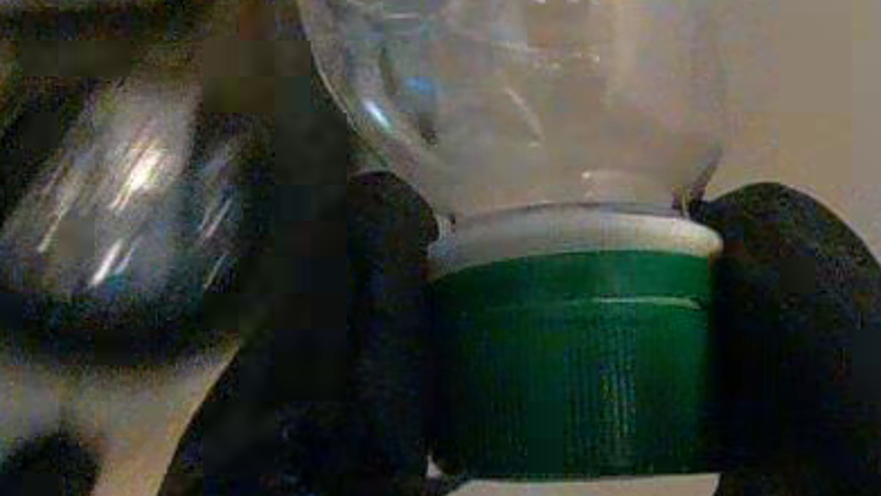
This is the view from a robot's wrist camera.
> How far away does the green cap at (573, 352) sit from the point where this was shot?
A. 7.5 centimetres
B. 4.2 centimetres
A
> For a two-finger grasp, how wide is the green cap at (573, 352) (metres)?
0.023 metres
